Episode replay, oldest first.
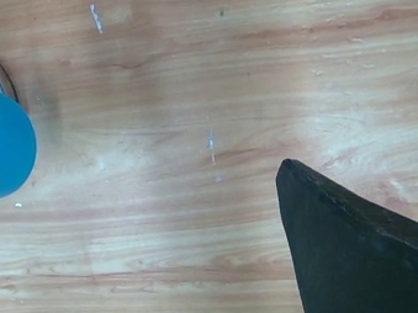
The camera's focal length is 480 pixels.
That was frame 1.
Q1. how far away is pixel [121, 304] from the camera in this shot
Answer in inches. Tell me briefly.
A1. Approximately 17.3 inches.

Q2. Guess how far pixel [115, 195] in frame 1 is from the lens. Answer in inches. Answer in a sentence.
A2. It's about 16.6 inches away.

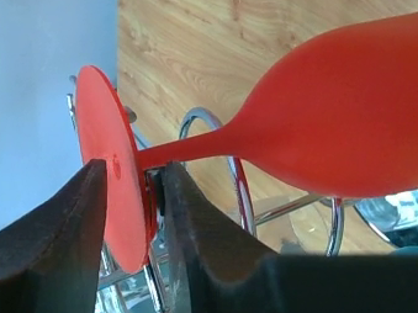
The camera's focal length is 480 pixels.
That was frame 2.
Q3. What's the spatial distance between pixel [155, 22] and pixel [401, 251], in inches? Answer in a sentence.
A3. I'd say 17.7 inches.

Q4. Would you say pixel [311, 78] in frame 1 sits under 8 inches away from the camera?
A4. no

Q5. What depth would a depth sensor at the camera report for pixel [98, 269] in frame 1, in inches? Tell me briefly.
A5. 17.2 inches from the camera.

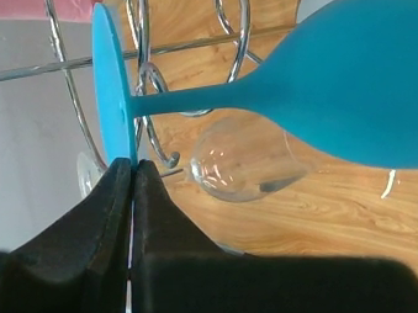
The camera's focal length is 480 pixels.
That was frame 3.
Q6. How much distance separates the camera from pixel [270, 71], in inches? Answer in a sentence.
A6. I'd say 6.4 inches.

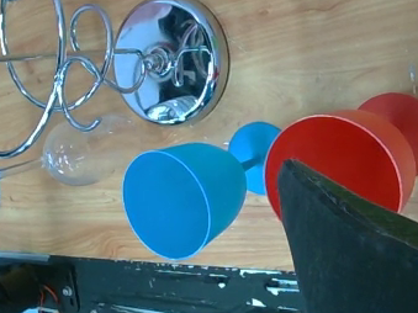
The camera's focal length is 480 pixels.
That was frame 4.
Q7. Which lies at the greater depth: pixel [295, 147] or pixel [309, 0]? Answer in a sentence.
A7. The farther one is pixel [309, 0].

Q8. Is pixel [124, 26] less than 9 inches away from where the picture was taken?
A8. no

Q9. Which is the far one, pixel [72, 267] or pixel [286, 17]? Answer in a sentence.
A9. Pixel [72, 267] is further.

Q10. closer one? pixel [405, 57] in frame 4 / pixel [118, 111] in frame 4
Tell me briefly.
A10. Pixel [405, 57] in frame 4, I think.

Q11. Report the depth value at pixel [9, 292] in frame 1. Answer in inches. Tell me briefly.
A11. Maybe 17.9 inches.

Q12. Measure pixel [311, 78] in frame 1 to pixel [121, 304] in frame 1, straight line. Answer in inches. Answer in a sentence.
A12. It's about 10.1 inches.

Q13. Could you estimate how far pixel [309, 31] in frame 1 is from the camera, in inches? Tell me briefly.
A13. Approximately 14.8 inches.

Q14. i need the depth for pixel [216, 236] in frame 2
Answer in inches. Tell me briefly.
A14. 3.5 inches or so.

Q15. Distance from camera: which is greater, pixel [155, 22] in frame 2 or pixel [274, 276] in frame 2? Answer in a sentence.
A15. Pixel [155, 22] in frame 2 is deeper.

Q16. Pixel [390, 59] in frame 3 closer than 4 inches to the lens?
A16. no

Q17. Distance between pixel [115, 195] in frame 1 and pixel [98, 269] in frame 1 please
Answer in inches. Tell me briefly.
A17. 2.8 inches

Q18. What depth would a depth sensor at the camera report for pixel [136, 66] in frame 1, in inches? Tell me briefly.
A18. Looks like 15.7 inches.

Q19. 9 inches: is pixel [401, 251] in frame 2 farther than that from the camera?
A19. yes

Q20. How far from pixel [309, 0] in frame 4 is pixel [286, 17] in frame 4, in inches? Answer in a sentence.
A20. My estimate is 1.0 inches.

